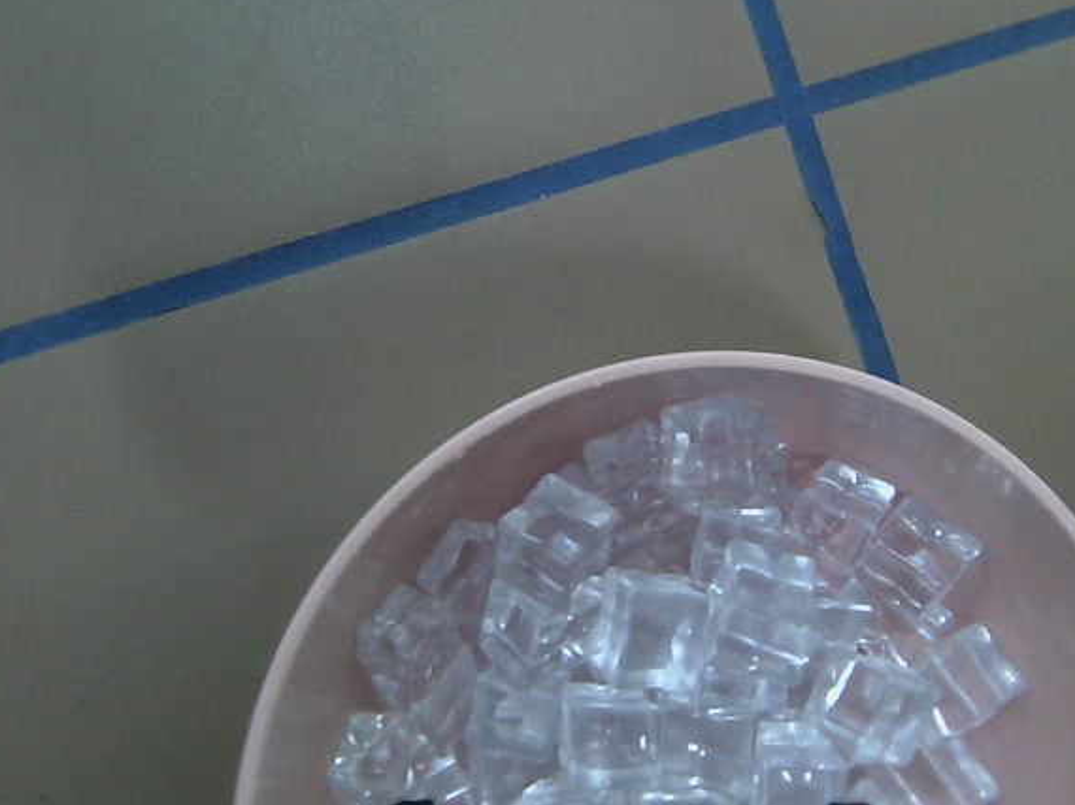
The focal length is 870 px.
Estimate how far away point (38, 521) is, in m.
0.265
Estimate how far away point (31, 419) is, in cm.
26.6
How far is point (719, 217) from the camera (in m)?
0.287
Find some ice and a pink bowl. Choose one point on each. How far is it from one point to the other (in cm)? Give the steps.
Ice: pixel (977, 679), depth ~ 22.9 cm
Pink bowl: pixel (1070, 749), depth ~ 21.3 cm
Offset across the image ~ 1.9 cm
Depth offset = 22.9 - 21.3 = 1.6 cm
Total distance = sqrt(offset across the image**2 + depth offset**2) = sqrt(1.9**2 + 1.6**2) = 2.5 cm
